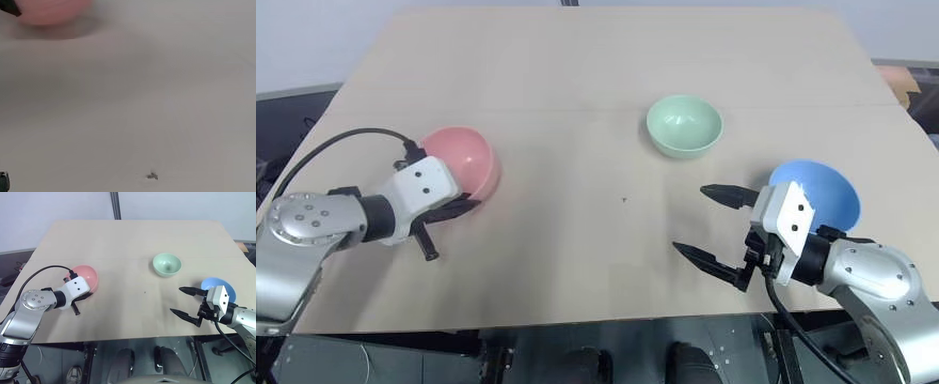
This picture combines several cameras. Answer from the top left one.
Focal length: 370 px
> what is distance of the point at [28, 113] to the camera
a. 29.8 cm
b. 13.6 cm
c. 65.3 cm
a.
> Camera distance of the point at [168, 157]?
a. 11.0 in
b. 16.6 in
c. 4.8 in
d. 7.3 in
a.
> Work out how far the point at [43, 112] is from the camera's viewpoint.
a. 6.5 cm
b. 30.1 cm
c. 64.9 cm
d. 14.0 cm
b.
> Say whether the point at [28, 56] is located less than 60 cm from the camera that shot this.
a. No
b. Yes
b.
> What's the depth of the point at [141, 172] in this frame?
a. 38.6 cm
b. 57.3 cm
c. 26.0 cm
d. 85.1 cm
c.
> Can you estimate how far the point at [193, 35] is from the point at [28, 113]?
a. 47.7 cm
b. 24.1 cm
b.
